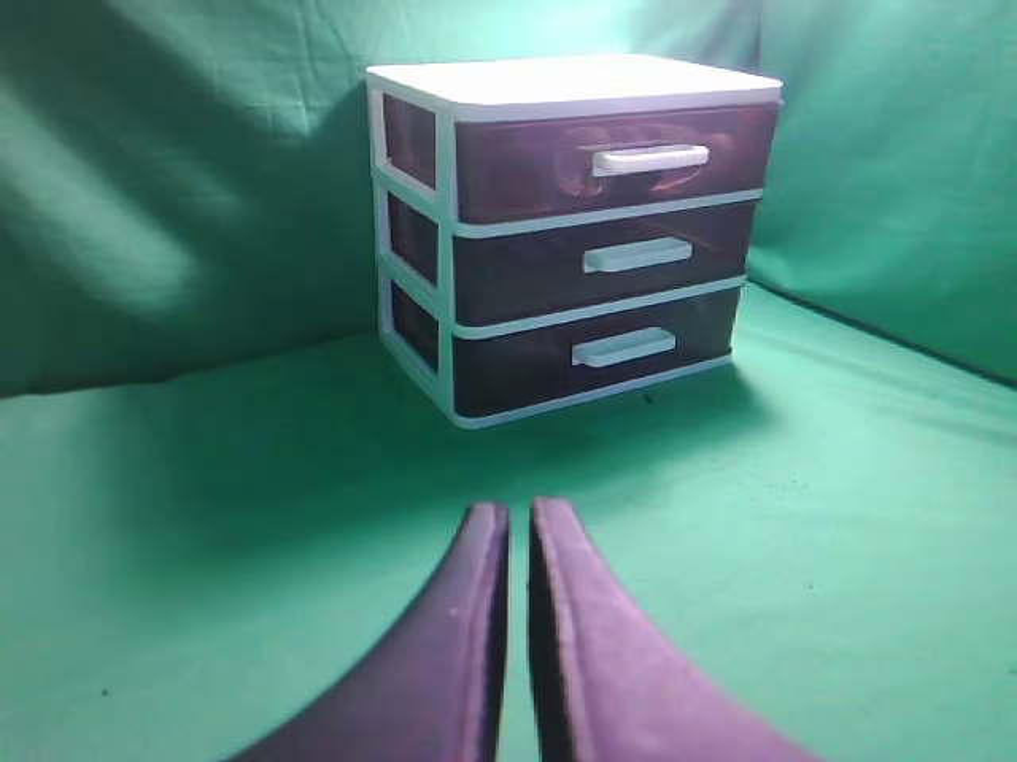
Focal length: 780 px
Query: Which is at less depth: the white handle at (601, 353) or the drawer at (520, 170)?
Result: drawer
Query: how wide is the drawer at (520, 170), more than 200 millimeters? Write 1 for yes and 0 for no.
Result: 0
